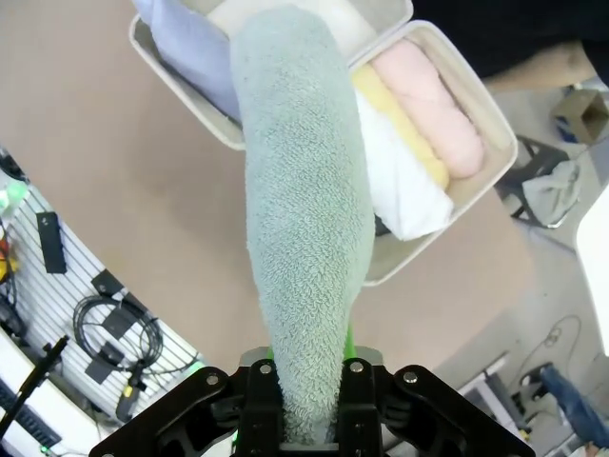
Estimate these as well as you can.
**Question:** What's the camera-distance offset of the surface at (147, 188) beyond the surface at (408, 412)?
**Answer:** approximately 41.0 centimetres

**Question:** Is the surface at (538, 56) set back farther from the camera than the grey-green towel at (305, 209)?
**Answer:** yes

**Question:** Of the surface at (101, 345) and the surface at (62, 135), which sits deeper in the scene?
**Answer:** the surface at (101, 345)

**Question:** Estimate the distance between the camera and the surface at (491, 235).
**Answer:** approximately 57.0 centimetres

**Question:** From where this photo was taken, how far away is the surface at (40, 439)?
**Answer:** approximately 75.6 centimetres

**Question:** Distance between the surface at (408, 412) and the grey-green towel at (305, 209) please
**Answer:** approximately 7.5 centimetres

